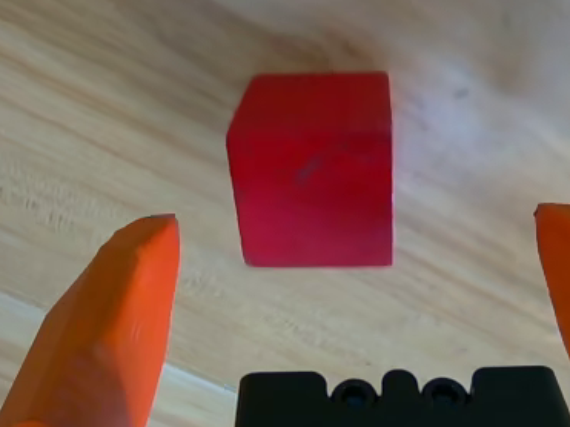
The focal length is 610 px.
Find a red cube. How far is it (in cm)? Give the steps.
Position in the image: (308, 135)
Opposite edges: (231, 171), (391, 169)
Size in pixels = √((391 - 231)² + (171 - 169)²) = 160 px
Real size ≈ 3.5 cm
Depth = focal length · real size / size in pixels = 610 · 3.5 / 160 = 13.3 cm
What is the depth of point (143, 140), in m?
0.191
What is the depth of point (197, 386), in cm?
24.8
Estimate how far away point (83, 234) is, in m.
0.212
